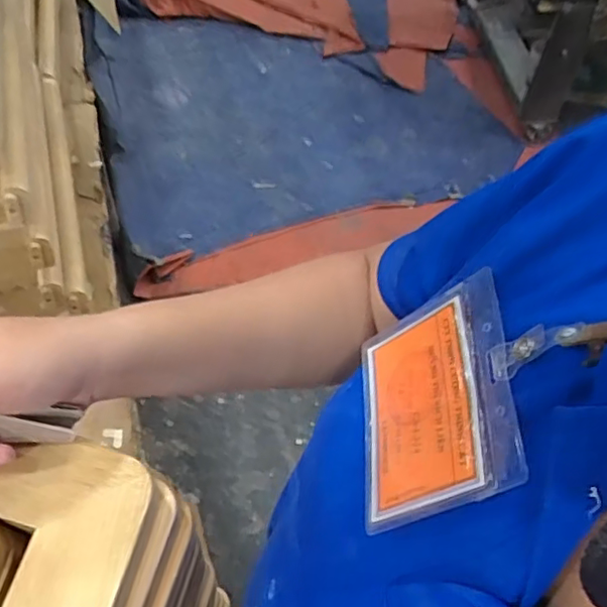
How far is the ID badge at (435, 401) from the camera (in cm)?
27.5
